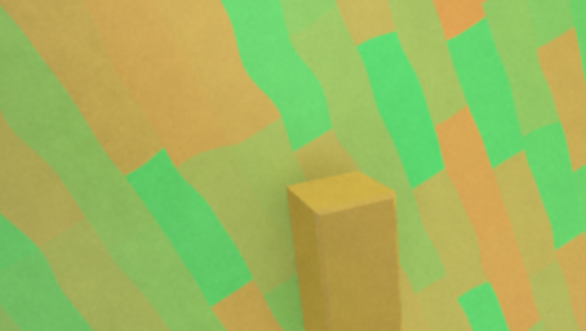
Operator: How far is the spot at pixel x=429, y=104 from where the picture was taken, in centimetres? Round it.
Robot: 19cm.
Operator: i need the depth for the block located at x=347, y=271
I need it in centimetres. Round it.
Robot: 16cm.
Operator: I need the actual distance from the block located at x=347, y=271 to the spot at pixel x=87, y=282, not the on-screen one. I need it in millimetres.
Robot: 84mm.
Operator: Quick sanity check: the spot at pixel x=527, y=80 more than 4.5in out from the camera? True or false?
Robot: True.
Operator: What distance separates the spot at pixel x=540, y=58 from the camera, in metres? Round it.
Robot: 0.20m.
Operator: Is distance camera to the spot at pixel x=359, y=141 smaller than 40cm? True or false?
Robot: True.
